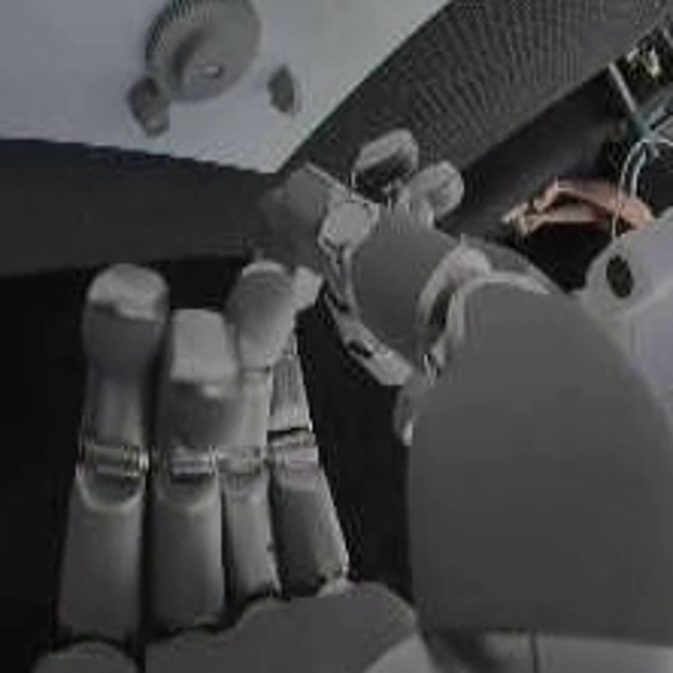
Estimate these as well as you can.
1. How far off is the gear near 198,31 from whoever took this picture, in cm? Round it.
17 cm
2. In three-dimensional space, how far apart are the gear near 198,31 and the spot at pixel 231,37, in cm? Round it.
2 cm
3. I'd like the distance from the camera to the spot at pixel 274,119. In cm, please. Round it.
29 cm
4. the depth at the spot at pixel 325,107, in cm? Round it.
32 cm
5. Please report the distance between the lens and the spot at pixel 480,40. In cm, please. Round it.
33 cm
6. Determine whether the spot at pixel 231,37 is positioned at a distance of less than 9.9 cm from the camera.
no
